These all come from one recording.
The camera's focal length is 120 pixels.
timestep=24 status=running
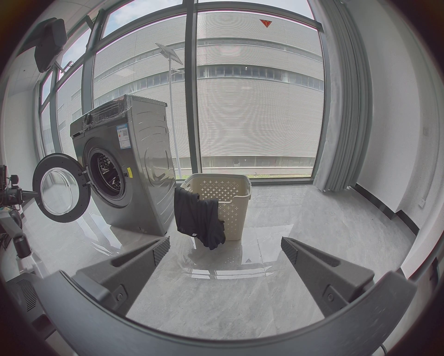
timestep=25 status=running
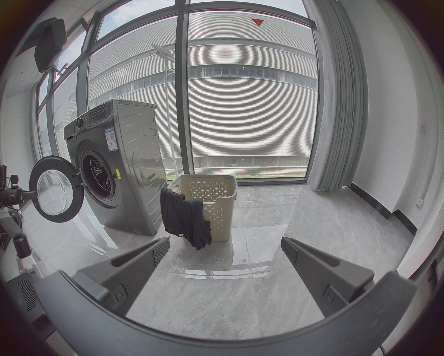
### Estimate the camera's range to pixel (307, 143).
1225 mm

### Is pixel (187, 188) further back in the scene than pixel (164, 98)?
no

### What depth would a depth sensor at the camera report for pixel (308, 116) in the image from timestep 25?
1087 mm

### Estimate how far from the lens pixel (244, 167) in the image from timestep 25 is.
1348 mm

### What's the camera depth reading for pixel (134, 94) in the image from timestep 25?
911 mm

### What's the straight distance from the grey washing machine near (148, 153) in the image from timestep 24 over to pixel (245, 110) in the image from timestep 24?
962 mm

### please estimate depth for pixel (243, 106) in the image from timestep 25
1065 mm

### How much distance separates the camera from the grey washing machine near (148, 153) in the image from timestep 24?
566 mm

